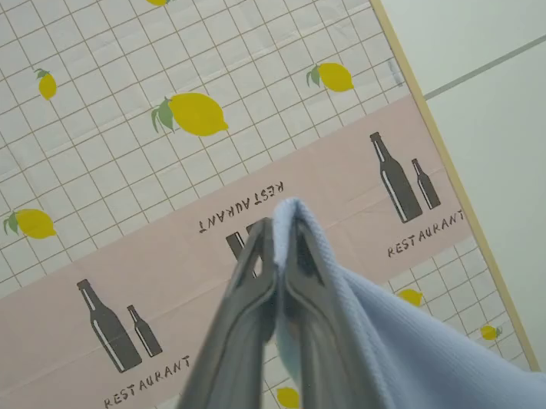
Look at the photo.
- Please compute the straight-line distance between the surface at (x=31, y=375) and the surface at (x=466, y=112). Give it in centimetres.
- 107.1 centimetres.
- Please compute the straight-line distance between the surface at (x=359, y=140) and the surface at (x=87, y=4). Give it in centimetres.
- 54.1 centimetres.
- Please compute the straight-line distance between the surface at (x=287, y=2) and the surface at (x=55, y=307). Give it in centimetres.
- 68.7 centimetres.
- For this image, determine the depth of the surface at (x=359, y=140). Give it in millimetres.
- 711 millimetres.
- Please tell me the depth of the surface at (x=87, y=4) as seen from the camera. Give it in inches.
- 25.0 inches.
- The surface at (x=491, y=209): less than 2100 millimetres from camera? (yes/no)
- Yes.
